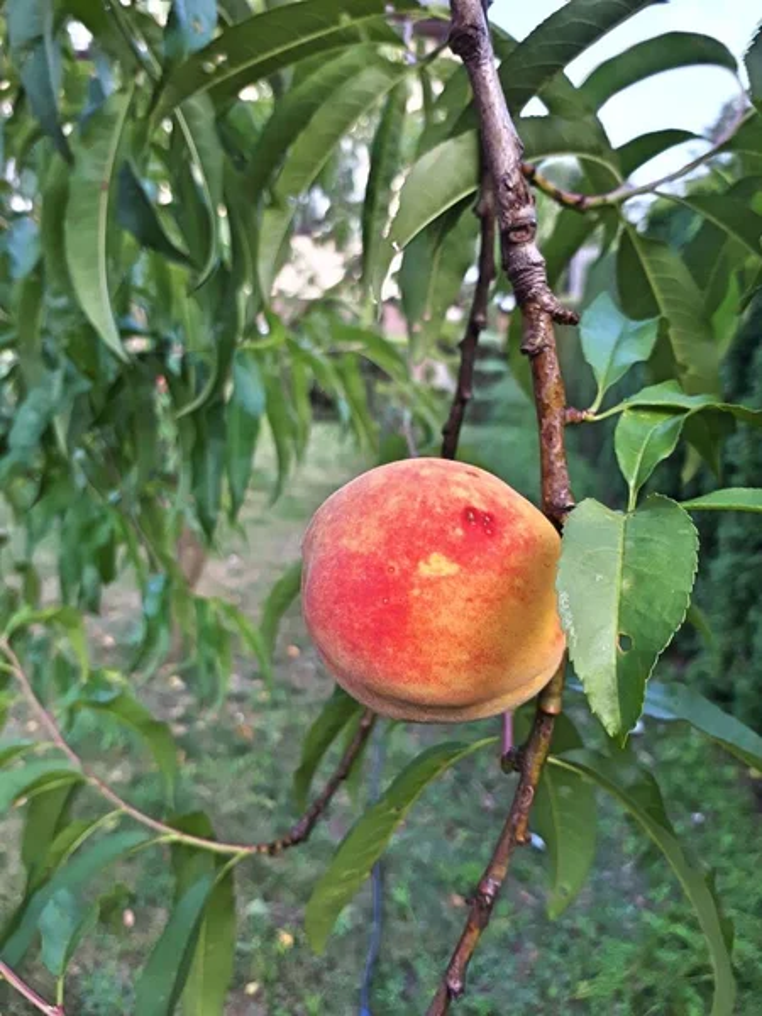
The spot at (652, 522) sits 29 cm from the camera.
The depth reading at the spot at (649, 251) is 44 cm.
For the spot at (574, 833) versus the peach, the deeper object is the spot at (574, 833).
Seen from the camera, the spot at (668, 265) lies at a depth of 44 cm.
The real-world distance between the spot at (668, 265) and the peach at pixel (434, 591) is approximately 18 cm.
